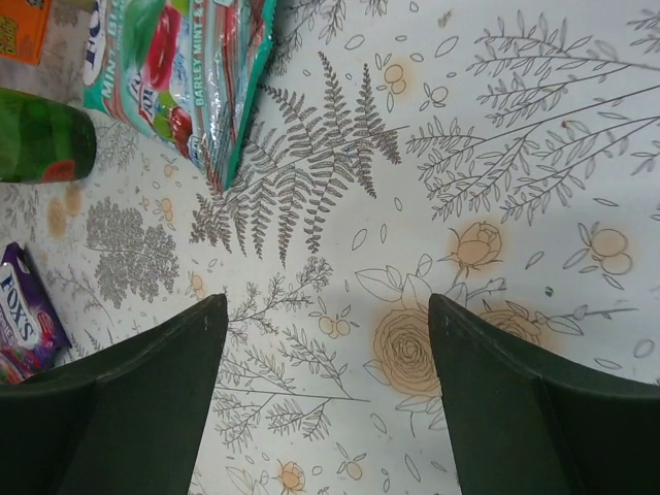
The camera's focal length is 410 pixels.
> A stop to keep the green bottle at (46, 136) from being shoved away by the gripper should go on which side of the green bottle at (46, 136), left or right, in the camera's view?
left
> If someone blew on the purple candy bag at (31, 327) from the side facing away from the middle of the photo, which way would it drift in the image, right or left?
right
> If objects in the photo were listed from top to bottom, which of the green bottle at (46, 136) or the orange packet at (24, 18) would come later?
the green bottle
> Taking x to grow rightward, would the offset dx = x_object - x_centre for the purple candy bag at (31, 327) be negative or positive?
negative
